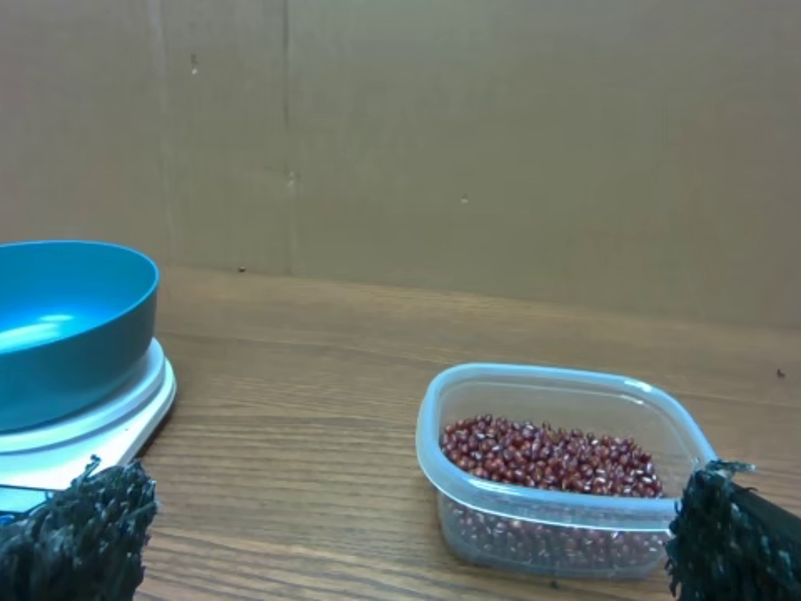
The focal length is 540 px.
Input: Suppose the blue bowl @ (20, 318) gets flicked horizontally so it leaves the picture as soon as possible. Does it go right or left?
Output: left
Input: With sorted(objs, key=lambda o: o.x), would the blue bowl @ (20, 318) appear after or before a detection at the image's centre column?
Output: before
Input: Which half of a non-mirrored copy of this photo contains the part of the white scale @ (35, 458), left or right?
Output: left
